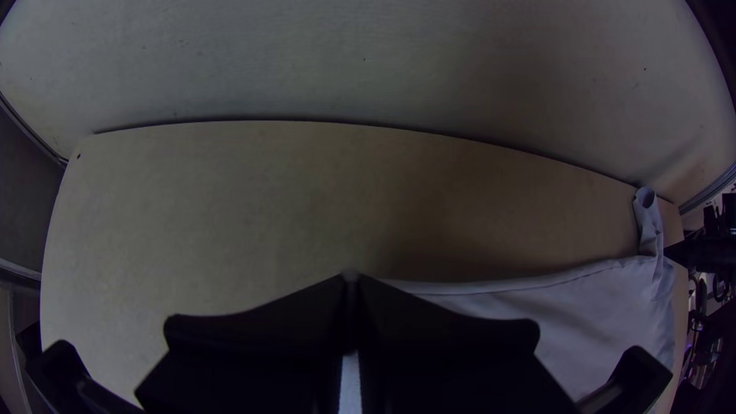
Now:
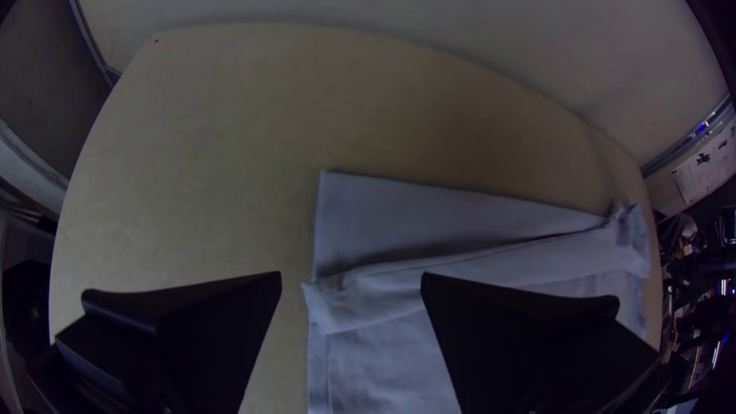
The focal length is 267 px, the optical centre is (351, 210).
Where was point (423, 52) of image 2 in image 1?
[433, 146]
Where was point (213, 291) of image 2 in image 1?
on the gripper
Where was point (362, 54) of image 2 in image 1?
[324, 180]
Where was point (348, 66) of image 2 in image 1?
[297, 219]
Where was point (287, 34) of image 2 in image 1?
[210, 150]
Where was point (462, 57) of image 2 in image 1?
[494, 133]
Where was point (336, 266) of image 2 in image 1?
out of view
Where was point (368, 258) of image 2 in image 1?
out of view
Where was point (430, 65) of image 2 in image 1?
[443, 177]
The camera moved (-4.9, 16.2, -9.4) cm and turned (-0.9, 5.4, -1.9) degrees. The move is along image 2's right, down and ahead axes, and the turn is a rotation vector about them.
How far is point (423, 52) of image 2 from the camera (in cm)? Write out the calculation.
Match in image 1: (433, 146)
Lens distortion: too large to triangulate
Depth ~ 30.6 cm
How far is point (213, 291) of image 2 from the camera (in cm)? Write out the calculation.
Match in image 1: it moves with the camera, so can't triangulate
Depth ~ 6.3 cm
